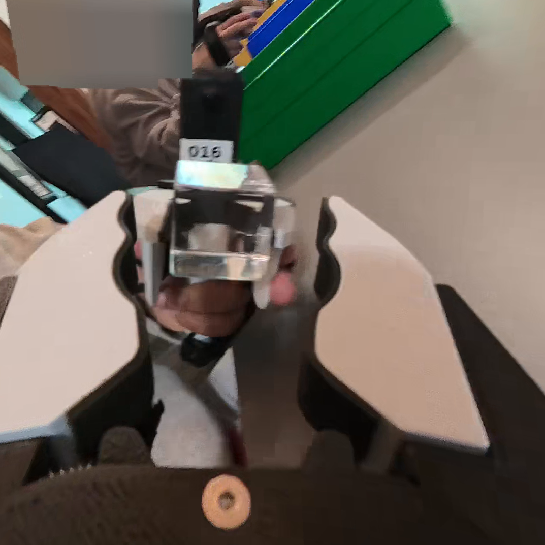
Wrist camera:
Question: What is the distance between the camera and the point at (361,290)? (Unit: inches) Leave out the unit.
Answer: 3.7

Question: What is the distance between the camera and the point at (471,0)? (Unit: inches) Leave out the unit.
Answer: 17.4

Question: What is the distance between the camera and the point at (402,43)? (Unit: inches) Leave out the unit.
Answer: 17.3

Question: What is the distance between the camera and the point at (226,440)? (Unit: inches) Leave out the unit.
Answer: 13.0

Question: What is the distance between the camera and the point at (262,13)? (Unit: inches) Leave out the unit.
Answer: 42.8

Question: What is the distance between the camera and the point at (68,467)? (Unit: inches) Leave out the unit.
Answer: 2.6

